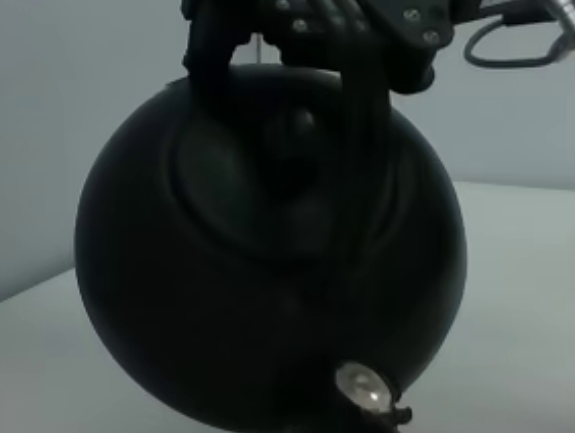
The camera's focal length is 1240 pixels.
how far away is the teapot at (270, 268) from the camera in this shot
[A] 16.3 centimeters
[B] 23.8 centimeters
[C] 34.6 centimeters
C
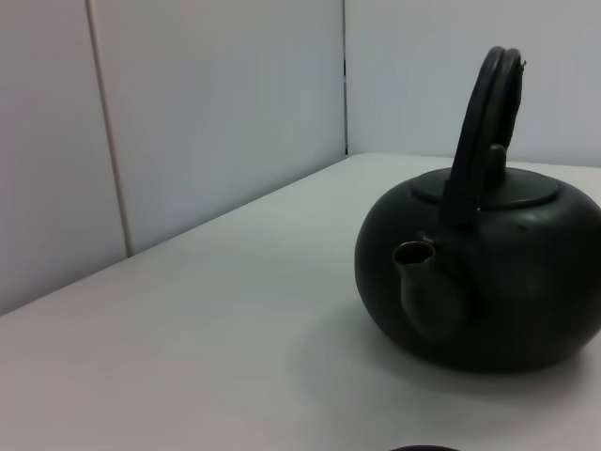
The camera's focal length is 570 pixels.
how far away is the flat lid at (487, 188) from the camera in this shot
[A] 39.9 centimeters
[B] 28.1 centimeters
B
